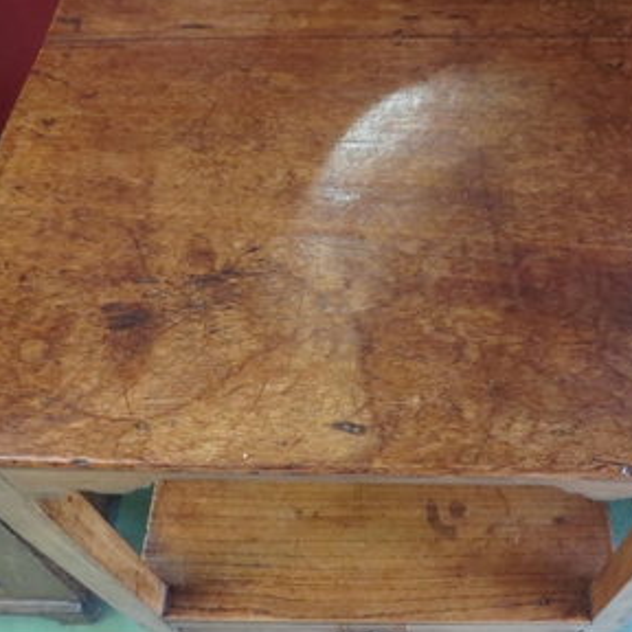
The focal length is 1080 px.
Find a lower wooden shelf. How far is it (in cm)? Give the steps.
Position in the image: (376, 558)
Edges: (148, 554), (604, 562)
Apparent span = sqrt((604 - 148)^2 + (562 - 554)^2) = 456 px
Physical span ≈ 35.6 cm
Depth = focal length * physical span / apparent span = 1080 * 35.6 / 456 = 84.3 cm
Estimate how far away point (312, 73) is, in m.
0.682
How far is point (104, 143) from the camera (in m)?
0.651
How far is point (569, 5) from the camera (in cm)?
70.9
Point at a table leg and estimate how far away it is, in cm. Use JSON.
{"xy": [75, 545], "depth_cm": 69.5}
